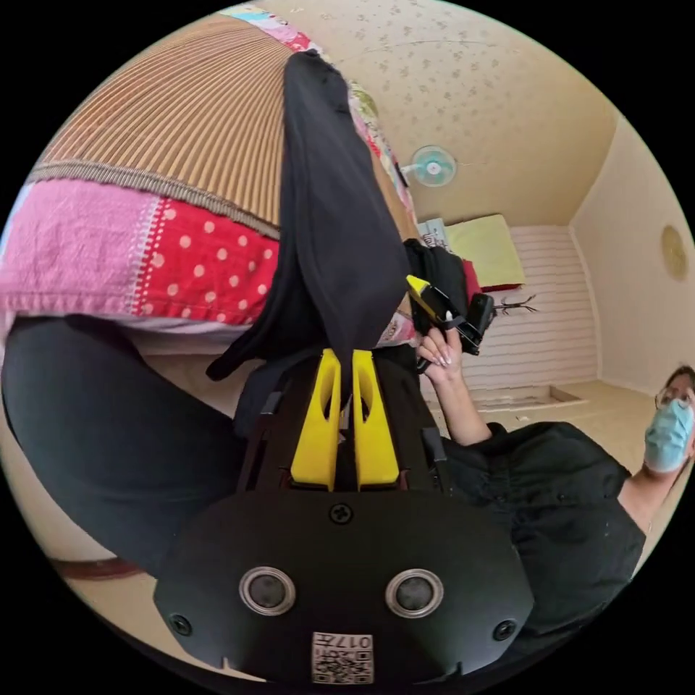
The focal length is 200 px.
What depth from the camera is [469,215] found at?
6.575 ft

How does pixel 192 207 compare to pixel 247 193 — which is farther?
pixel 247 193

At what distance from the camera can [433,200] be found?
1.826 m

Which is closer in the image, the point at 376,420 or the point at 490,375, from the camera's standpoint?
the point at 376,420

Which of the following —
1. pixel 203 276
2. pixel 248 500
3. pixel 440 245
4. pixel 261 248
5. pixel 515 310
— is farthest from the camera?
pixel 515 310

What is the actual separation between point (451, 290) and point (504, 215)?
2.561 meters

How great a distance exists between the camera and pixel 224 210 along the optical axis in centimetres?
12.1

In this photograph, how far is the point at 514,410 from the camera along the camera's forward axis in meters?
1.580

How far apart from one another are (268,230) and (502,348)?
3019 mm

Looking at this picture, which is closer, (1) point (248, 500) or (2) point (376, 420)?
(1) point (248, 500)

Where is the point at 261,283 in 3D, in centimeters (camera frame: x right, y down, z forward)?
(-8.3, -6.6, 17.3)

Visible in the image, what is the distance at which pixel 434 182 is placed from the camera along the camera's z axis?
1251mm

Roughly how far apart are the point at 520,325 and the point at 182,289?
3.122 m

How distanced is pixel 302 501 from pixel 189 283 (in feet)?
0.510

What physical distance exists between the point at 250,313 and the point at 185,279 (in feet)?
0.233

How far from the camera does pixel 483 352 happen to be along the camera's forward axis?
2.434m

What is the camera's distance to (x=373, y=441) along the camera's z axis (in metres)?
0.073

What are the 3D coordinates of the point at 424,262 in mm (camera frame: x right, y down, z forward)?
(273, -341, 688)

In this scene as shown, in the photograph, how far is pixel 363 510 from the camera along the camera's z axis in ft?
0.152

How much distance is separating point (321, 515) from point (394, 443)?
3.8 centimetres

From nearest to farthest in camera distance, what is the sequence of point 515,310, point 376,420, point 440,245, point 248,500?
point 248,500
point 376,420
point 440,245
point 515,310

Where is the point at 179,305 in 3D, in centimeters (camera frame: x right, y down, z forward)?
(-12.8, -3.6, 11.9)

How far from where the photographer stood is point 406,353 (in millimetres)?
772
